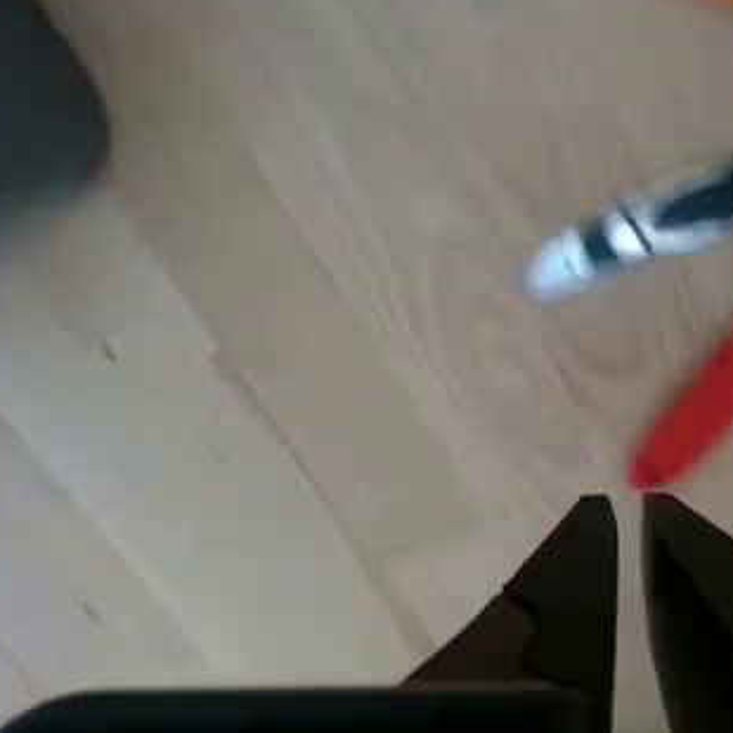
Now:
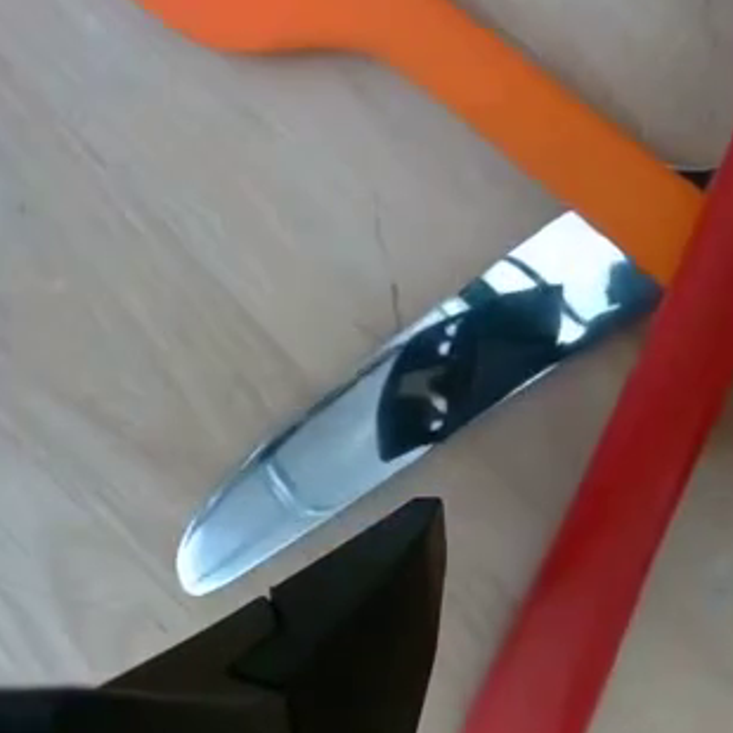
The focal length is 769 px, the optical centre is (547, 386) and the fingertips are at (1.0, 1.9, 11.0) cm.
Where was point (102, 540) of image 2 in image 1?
[480, 250]
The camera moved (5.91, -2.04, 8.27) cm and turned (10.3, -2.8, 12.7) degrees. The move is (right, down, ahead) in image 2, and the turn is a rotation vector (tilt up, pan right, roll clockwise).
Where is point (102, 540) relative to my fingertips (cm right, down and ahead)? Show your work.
Same point in image 1: (480, 250)
Lens distortion: small
With the camera's turn undone = (480, 250) rotated by (-10.3, 2.8, -12.7) degrees = (506, 402)
Shift in x = 506 − 102 = 404 px
Pixels from centre = 506 − 547 = -41 px
Depth = (focal length × move right − pixels from centre × move ahead) ÷ shift = (769 × 5.91 − (-41) × 8.27) ÷ 404 = (4544.79 − (-339.07)) ÷ 404 = 4883.86 ÷ 404 = 12.1 cm
Right of the camera = (x − centre x) × depth ÷ focal length = (102 − 547) × 12.1 ÷ 769 = -7.0 cm
Down from the camera = (y − centre y) × depth ÷ focal length = (540 − 386) × 12.1 ÷ 769 = 2.4 cm
Offset = (right, down, depth) − fingertips = (-7.0, 2.4, 12.1) − (1.0, 1.9, 11.0) = (-8.0, 0.5, 1.1) cm
Would the fingertips close on that exact spot? no
